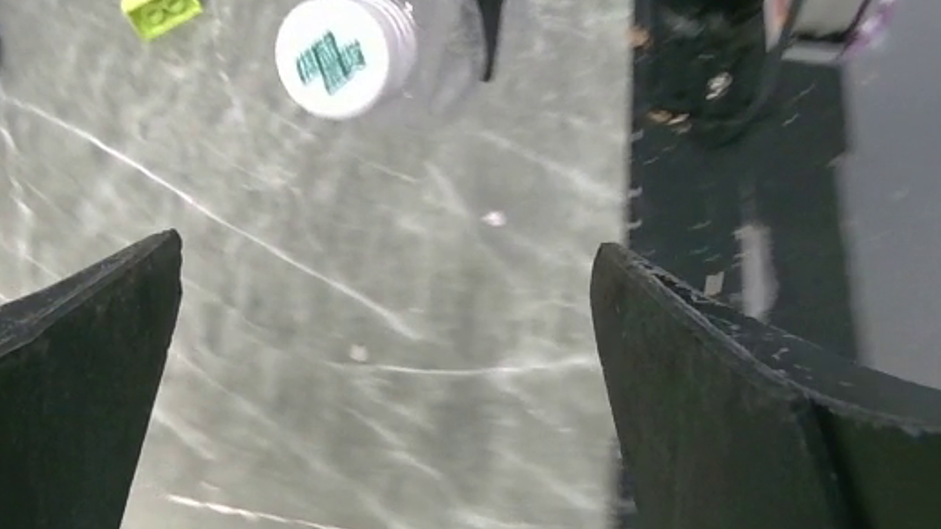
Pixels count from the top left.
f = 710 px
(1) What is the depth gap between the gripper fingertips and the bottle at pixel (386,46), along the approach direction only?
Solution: About 5 cm
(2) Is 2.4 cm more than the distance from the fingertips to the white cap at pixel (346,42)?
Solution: No
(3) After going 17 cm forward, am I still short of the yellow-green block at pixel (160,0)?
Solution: Yes
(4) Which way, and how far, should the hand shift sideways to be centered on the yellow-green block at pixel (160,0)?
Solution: 17 cm left
